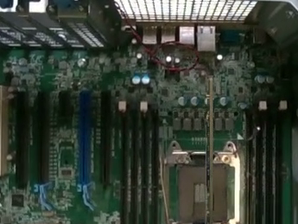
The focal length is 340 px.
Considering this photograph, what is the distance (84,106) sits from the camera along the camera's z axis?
34.7cm

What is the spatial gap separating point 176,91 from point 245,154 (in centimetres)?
9.5

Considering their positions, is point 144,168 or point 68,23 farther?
point 144,168

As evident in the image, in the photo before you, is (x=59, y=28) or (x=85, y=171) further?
(x=85, y=171)

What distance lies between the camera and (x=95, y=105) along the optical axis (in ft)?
1.147

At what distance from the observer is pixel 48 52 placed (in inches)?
13.94

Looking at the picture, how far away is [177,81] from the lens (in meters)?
0.344

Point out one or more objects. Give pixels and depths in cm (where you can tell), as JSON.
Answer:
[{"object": "socket", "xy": [198, 190], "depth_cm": 34.0}, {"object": "ram", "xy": [209, 150]}]

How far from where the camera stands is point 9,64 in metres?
0.356

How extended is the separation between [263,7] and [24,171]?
27.1cm

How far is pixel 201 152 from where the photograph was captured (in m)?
0.339

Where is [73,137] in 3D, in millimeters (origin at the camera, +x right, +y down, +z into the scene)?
(-75, 25, 351)

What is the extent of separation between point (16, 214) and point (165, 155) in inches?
6.29

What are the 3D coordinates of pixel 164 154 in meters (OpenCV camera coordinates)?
(0.016, 0.043, 0.344)

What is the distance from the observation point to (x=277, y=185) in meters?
0.332

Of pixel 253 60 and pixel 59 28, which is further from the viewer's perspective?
pixel 253 60

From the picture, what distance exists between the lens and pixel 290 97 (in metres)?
0.337

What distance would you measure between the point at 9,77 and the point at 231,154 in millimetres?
236
